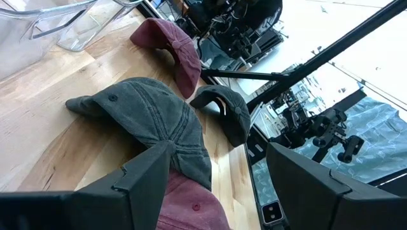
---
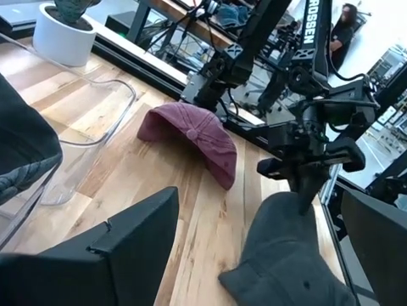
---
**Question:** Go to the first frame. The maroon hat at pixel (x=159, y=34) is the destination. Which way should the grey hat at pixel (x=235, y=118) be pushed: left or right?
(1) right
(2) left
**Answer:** (2)

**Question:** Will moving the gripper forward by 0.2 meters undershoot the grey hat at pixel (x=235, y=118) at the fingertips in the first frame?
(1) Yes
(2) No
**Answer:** (1)

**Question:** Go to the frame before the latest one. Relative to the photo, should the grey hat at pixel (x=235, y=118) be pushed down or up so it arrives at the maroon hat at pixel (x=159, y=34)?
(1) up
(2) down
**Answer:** (1)

